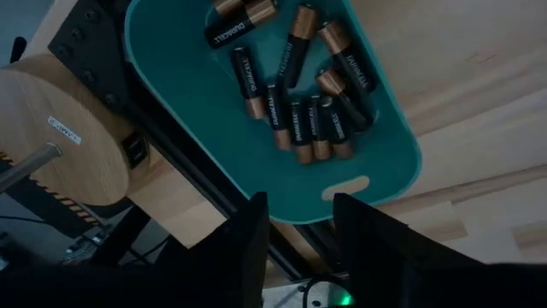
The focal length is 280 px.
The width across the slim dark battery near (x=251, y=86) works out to 14 mm.
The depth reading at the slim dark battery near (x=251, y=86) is 185 mm.
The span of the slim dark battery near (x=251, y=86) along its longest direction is 48 mm.
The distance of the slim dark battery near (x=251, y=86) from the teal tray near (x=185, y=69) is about 44 mm.
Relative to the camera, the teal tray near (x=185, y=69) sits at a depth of 161 mm.
